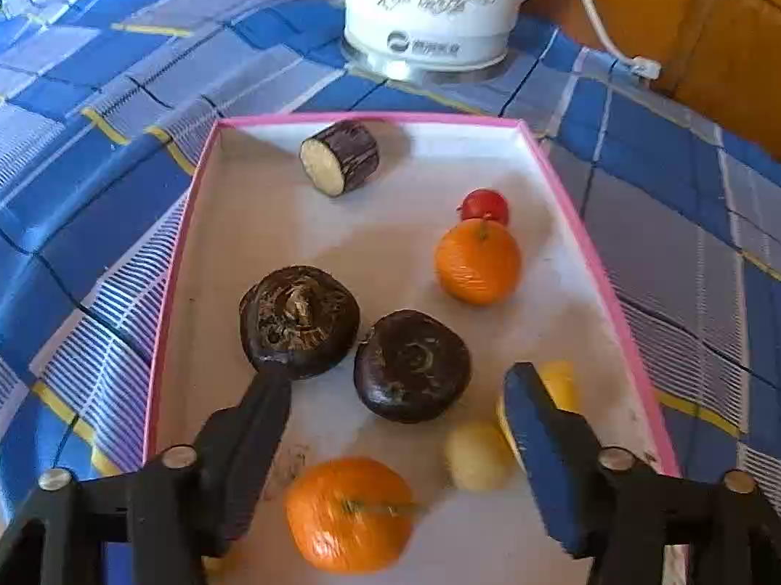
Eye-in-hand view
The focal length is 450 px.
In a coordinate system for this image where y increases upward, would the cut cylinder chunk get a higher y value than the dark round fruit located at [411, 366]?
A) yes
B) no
A
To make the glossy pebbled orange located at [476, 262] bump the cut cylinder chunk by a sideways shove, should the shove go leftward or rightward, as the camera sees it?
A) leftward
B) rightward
A
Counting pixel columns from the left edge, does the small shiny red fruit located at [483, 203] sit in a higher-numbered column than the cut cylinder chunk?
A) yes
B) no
A
